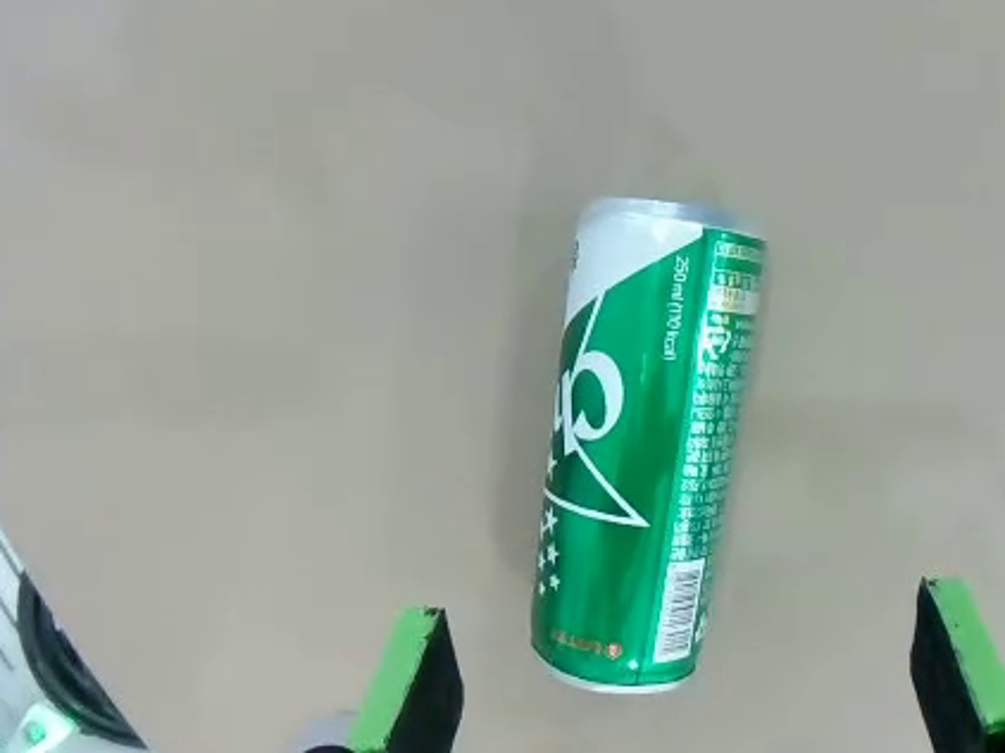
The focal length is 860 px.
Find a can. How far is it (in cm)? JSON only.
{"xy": [651, 442], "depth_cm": 22.2}
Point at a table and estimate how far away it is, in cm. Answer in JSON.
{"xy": [215, 108], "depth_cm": 27.5}
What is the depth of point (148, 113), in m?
0.276
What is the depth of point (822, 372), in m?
0.265
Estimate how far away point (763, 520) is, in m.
0.269
